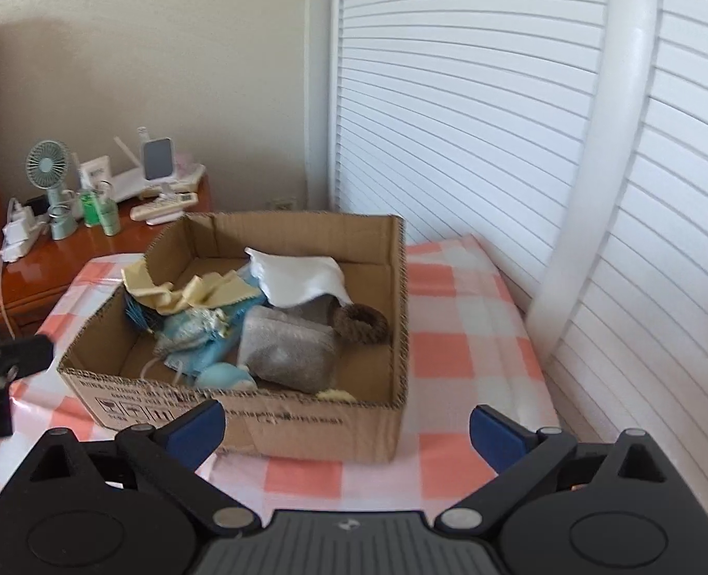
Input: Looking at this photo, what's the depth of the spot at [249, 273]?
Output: 0.394m
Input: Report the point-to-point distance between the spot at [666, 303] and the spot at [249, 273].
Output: 0.392m
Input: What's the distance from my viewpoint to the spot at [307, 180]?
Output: 1.053m
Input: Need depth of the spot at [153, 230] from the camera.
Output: 0.658m
